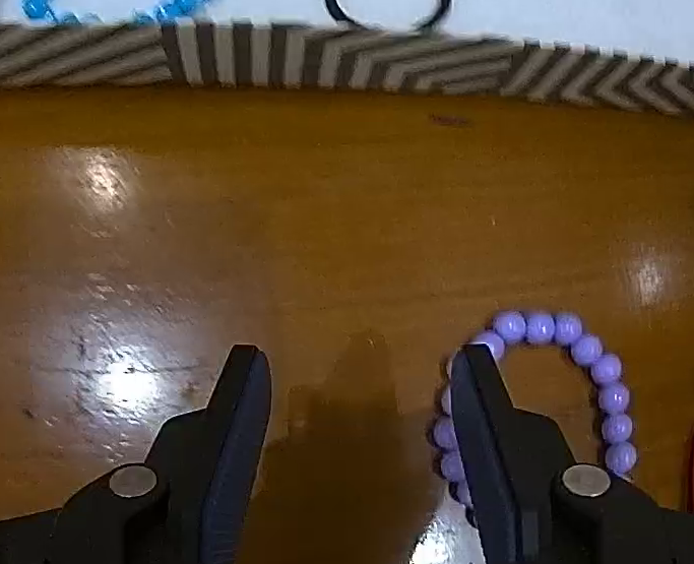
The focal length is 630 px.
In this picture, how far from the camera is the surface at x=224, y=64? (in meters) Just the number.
0.171
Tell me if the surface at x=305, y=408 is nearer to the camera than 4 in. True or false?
False
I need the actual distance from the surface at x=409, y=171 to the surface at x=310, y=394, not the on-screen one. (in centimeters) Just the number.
7.4
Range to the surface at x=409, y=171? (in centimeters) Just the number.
19.0
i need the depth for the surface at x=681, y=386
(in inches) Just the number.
7.2
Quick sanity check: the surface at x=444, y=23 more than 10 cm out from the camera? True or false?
True
